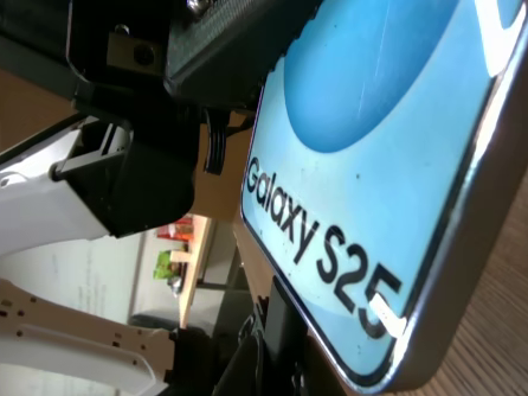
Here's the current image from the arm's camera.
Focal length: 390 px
> Checking alignment with the phone: does the arm go left or right? Use a full sentence.
For alignment with the phone, the direction of travel is right.
